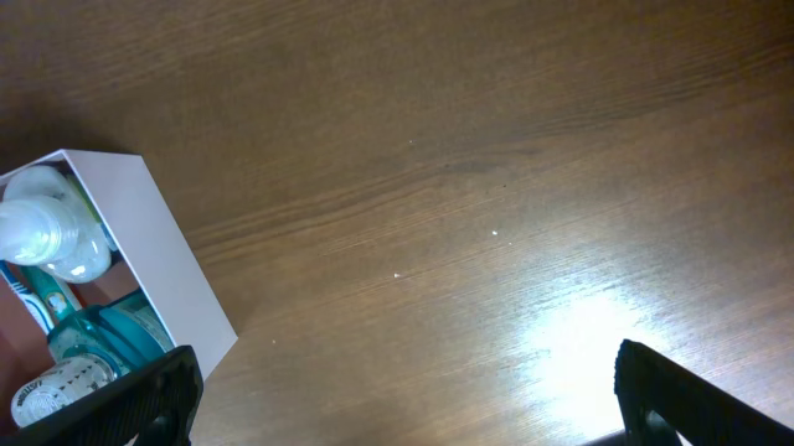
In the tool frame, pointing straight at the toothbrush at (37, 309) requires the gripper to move down.
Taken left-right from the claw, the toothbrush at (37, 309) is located 31.0cm left.
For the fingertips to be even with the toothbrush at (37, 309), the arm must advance 20.9cm.
